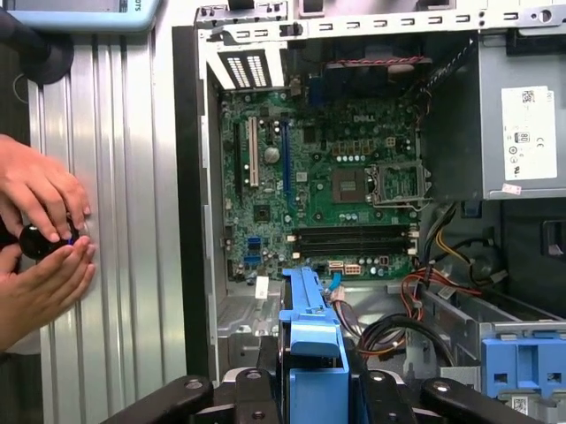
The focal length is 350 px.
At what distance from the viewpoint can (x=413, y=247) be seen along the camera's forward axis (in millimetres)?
417

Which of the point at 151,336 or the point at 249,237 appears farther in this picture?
the point at 151,336

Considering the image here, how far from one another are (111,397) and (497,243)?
555 millimetres

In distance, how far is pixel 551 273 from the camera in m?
0.350

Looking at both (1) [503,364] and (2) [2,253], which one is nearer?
(1) [503,364]

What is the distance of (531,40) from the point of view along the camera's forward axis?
28.0 centimetres

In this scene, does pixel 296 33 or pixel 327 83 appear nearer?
pixel 296 33

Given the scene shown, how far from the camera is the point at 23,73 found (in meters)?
0.477

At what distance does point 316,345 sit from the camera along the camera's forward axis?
122 mm

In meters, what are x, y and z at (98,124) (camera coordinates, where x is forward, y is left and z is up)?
(0.471, 0.251, 0.126)

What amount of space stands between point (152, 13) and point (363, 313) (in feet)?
1.532

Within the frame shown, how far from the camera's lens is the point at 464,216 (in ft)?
1.452

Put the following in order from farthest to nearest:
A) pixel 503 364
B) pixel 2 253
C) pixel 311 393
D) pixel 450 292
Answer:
pixel 2 253 → pixel 450 292 → pixel 503 364 → pixel 311 393

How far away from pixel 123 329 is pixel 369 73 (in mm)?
442

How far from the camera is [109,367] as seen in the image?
0.479m

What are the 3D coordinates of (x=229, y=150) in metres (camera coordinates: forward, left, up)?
(0.445, 0.068, 0.084)

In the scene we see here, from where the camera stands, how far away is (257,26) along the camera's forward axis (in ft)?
0.940

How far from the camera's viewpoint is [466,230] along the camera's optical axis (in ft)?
1.452

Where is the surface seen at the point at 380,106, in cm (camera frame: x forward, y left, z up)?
(43.9, -12.3, 13.9)

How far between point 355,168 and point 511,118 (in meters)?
0.180

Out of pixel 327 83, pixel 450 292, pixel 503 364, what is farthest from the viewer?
pixel 450 292

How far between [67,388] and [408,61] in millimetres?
580

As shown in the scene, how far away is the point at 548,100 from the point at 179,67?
1.019 feet
